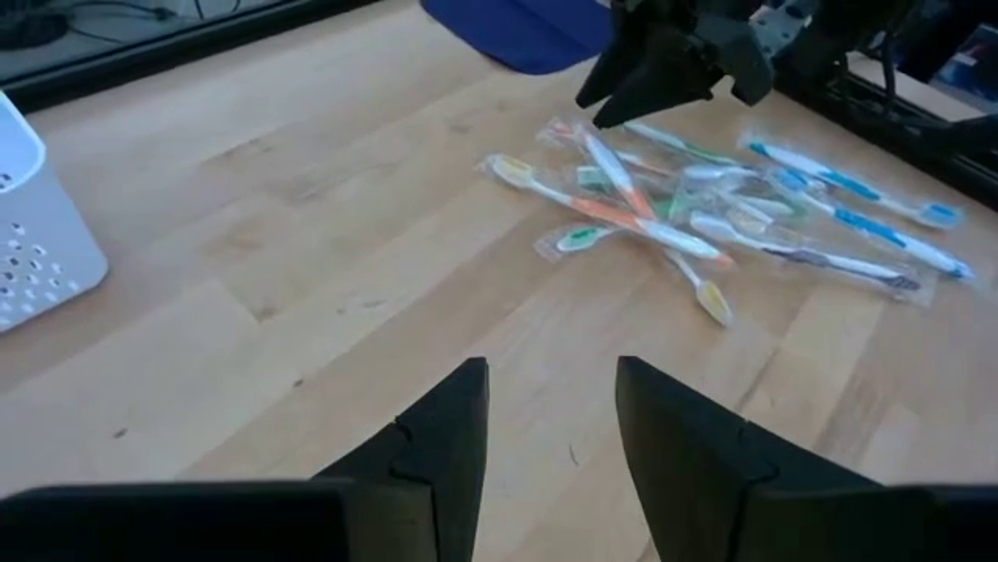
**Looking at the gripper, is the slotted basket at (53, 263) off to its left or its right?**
left

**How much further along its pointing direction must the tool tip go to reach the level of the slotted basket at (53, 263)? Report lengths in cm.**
14.8

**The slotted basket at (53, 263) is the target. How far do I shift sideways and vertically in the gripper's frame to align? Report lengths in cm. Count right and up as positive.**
(-24.2, -2.1)

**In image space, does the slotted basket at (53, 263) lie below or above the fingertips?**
above

